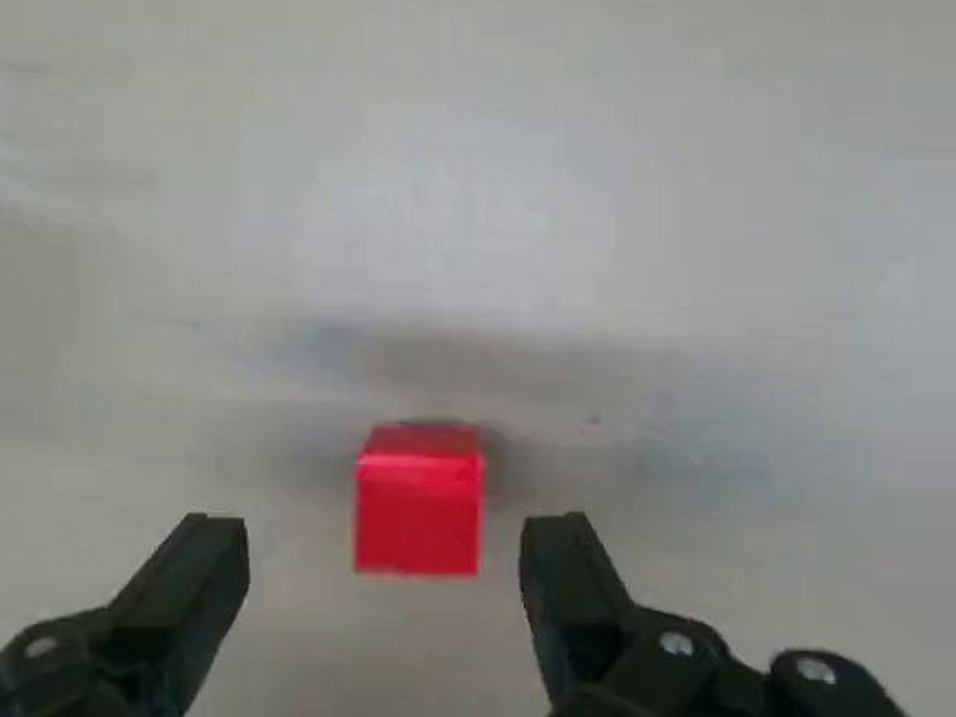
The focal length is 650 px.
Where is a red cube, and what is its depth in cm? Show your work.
Pixel: (418, 471)
Edge pixels: (358, 497), (481, 501)
Size in pixels = √((481 − 358)² + (501 − 497)²) = 123 px
Real size ≈ 4.9 cm
Distance from the camera = focal length × real size ÷ size in pixels = 650 × 4.9 ÷ 123 = 25.9 cm
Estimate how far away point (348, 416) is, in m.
0.36
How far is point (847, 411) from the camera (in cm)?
34.4
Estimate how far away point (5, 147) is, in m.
0.36
